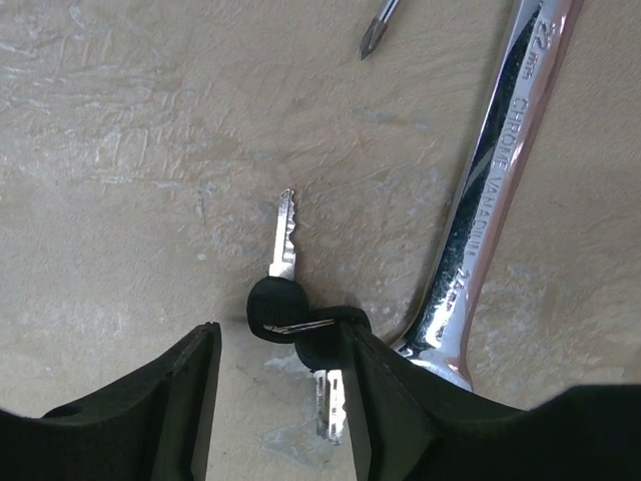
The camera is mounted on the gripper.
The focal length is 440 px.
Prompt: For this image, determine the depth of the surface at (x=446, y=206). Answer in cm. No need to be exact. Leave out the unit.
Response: 16

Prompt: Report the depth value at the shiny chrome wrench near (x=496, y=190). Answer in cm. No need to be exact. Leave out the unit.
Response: 15

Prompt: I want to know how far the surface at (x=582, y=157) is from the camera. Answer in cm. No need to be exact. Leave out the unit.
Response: 15

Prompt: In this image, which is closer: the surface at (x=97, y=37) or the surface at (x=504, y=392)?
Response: surface at (x=97, y=37)

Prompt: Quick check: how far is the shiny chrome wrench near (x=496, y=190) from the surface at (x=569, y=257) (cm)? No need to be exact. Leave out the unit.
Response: 4

